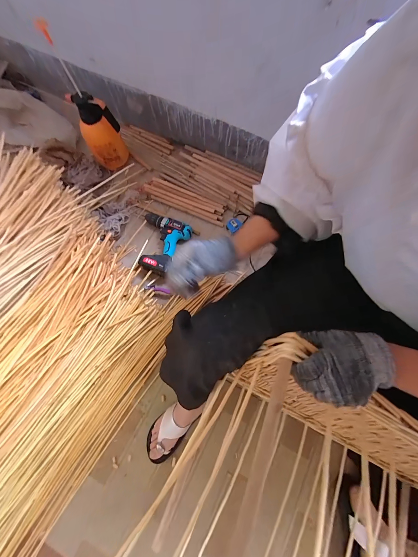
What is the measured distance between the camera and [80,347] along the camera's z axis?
0.64m

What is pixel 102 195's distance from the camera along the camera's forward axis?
821 mm

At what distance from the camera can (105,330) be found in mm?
644

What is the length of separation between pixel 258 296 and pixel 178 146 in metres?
0.80

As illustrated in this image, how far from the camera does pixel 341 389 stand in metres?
0.26

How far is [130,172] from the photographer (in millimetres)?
866

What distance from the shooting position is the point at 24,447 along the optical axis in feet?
1.93

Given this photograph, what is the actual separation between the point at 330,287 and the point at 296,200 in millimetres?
164

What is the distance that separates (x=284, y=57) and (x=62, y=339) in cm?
89.9

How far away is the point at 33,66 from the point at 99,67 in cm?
34.3

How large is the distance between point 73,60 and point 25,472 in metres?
1.26

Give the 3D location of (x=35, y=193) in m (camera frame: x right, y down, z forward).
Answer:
(-0.513, -0.253, 0.648)

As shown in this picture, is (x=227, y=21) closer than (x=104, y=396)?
Yes

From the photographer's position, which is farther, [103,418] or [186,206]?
[186,206]

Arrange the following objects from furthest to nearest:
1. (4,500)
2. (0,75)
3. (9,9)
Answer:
(0,75)
(9,9)
(4,500)

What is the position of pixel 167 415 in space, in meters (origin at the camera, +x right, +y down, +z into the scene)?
(-0.119, 0.397, 0.635)

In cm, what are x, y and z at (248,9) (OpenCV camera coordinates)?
(6.4, -44.1, 35.9)

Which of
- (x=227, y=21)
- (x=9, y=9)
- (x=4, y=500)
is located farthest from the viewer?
(x=9, y=9)

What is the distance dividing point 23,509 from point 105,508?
0.671 feet

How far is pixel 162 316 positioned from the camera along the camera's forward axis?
709 mm

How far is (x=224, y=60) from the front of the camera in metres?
0.46

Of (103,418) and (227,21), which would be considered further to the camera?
(103,418)

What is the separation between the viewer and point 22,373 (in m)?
0.61
